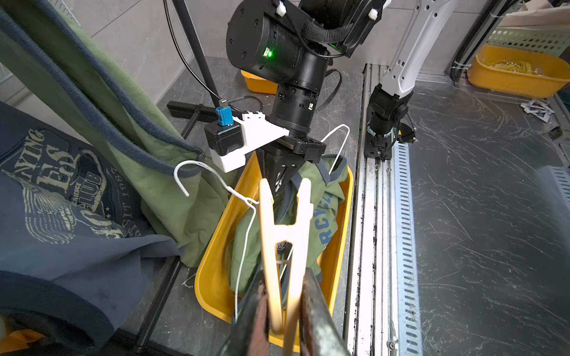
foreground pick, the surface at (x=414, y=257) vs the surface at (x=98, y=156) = surface at (x=98, y=156)
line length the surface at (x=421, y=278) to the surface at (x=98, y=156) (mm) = 656
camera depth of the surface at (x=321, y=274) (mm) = 392
